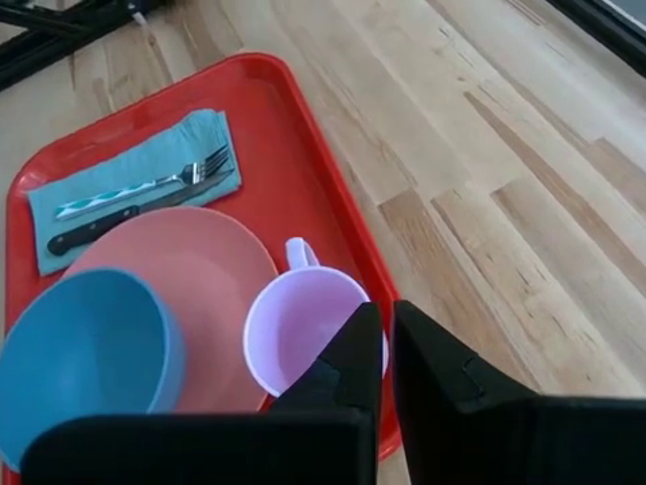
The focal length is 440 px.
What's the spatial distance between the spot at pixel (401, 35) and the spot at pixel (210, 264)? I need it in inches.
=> Roughly 13.0 inches
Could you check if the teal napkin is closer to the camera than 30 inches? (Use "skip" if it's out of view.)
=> Yep
